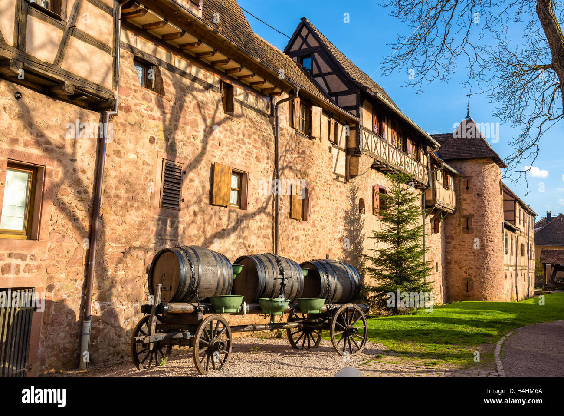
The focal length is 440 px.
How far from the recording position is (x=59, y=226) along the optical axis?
22.6ft

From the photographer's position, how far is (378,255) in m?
17.5

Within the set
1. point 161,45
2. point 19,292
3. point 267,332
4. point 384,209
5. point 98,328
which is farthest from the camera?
point 384,209

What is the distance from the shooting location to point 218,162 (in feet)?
33.8

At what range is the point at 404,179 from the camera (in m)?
17.3

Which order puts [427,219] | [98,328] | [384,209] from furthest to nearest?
[427,219], [384,209], [98,328]

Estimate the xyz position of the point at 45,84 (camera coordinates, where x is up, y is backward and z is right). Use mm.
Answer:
(1831, -6473, -3499)

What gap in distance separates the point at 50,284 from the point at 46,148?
2.09 meters

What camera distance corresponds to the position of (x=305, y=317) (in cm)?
1012

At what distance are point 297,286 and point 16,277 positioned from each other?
449 cm

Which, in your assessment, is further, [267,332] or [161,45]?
[267,332]

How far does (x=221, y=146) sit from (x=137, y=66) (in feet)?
8.67

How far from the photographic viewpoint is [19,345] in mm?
6262

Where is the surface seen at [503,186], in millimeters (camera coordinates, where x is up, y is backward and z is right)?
(1699, -34625, 17518)

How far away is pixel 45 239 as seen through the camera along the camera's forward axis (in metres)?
6.63

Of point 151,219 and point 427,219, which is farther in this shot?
point 427,219

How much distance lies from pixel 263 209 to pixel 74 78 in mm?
6147

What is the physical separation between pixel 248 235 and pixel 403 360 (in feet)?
16.2

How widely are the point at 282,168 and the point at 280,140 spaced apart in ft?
2.59

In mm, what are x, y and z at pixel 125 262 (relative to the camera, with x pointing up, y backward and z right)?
(-987, -7934, -2842)

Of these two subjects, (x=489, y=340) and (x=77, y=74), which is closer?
(x=77, y=74)

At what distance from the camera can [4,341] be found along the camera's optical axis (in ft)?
20.0

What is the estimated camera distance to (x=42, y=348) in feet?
21.4
